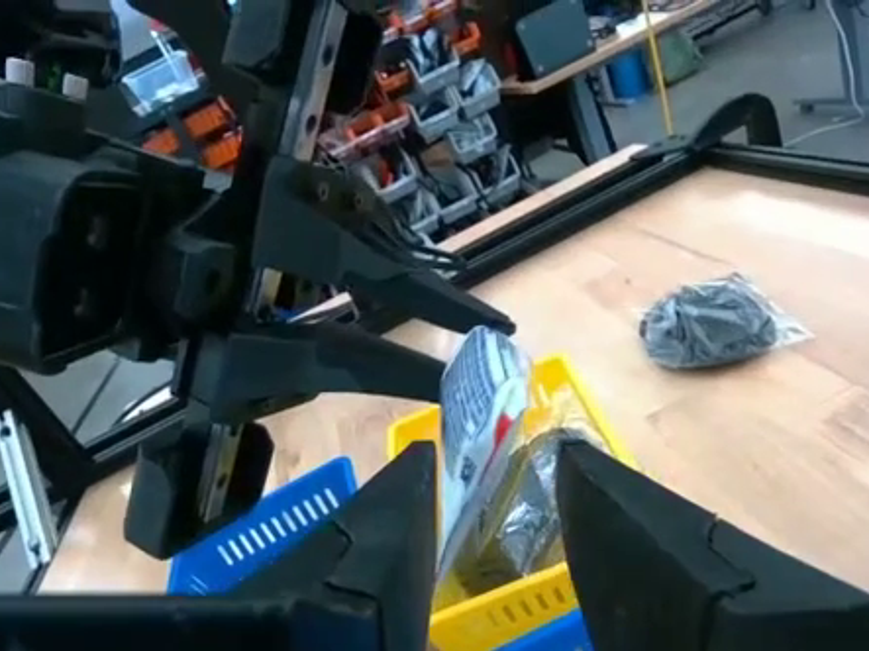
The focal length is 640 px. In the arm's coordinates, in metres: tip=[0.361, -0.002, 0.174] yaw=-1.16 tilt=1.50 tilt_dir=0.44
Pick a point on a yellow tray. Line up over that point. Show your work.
Yellow tray: pixel (475, 626)
Going straight down, the gripper lands: below the picture
Gap right in the picture ≈ -0.053 m
Gap up in the picture ≈ 0.089 m
Picture right, in the arm's axes = (cos(yaw), sin(yaw)) = (cos(-1.16), sin(-1.16)) = (0.399, -0.917)
Picture up, in the arm's axes = (-sin(yaw), cos(yaw)) = (0.917, 0.399)
Move = gap right * picture right + gap up * picture up = -0.053 * (0.399, -0.917) + 0.089 * (0.917, 0.399) = (0.060, 0.084) m
Target = tip + move = (0.361, -0.002) + (0.060, 0.084) = (0.421, 0.082) m
Length of the move = sqrt(0.060^2 + 0.084^2) = 0.103 m
Lined up already (within 0.02 m)? 0.103 >= 0.02, so no
